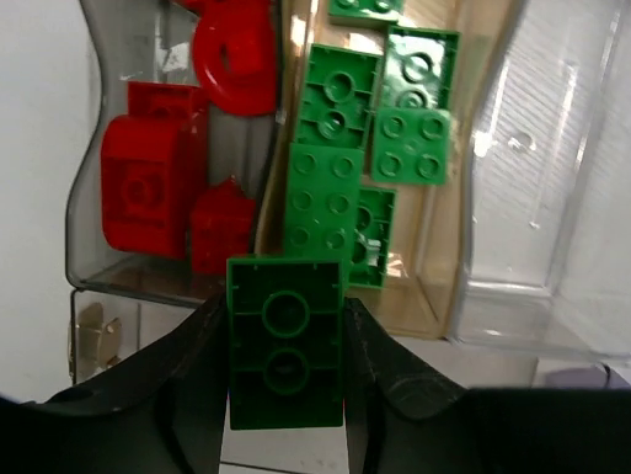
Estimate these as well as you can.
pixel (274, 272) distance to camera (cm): 13.5
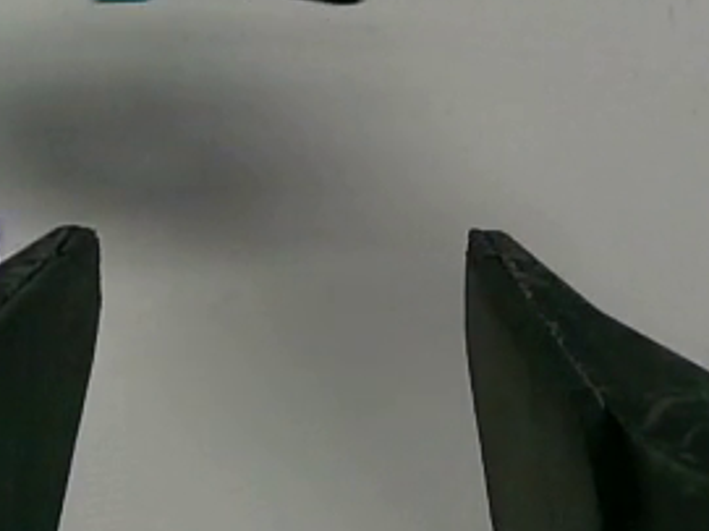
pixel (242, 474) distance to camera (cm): 47.8
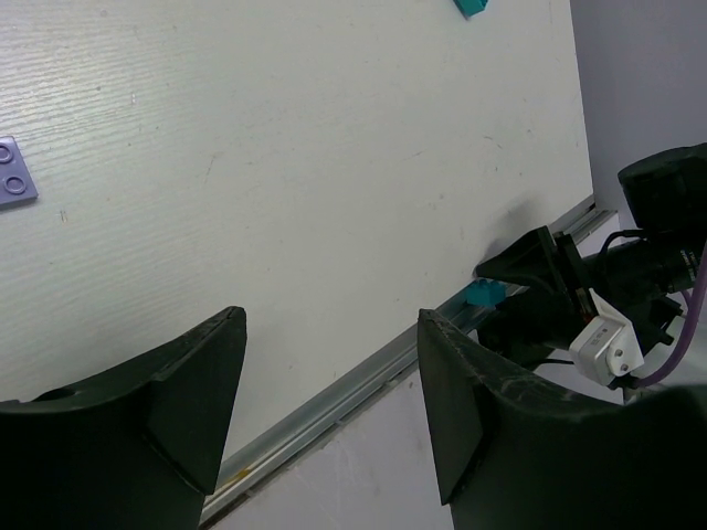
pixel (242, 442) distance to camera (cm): 33.2
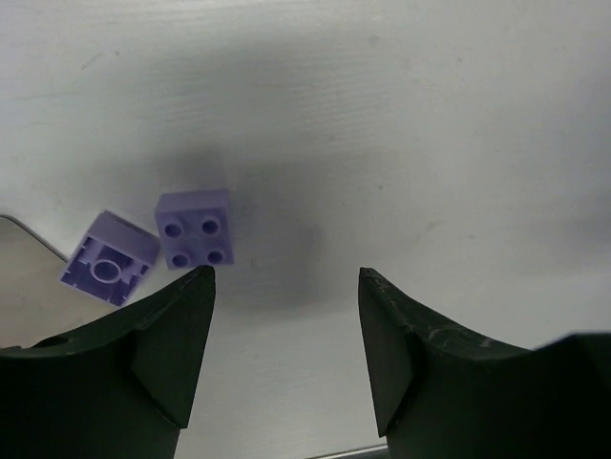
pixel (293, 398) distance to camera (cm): 26.8
